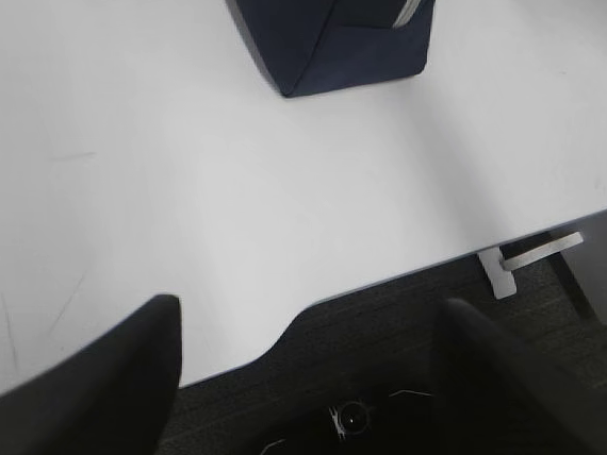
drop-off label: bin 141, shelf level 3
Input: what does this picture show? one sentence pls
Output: A dark navy bag sits on a white tabletop seen from above, with a dark floor past the edge and blurry dark gripper fingers at the bottom.
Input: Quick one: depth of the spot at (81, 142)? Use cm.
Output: 38.8
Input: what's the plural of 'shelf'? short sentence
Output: The plural of 'shelf' is 'shelves'.
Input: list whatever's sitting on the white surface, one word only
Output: Bag
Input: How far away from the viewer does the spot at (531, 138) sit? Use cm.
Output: 46.5
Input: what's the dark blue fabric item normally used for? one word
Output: Carrying
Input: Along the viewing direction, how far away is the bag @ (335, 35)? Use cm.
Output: 36.8
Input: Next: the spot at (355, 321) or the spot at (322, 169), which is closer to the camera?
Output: spot at (322, 169)
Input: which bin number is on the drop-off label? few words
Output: Bin 141
